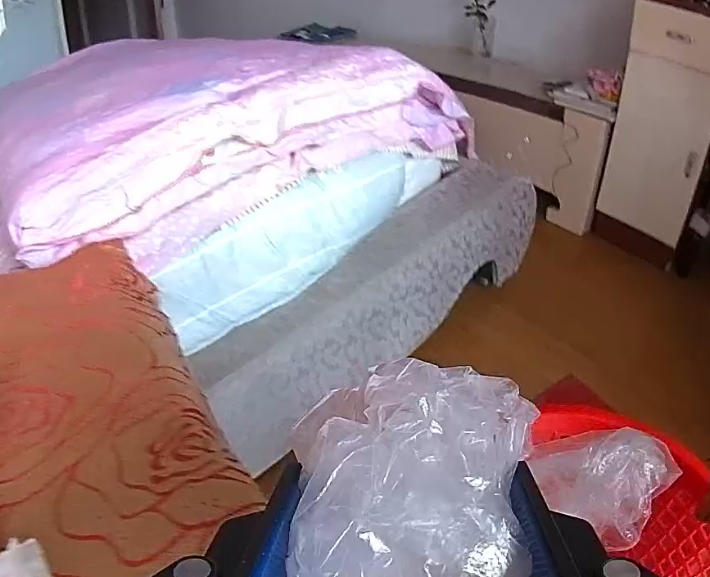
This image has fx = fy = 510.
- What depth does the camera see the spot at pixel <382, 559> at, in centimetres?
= 9.0
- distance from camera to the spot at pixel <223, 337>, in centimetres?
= 76.9
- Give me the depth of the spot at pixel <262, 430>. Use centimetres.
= 79.1
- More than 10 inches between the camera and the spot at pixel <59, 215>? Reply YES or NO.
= YES
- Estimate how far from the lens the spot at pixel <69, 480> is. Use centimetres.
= 18.9
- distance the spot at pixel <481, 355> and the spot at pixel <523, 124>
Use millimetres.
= 800
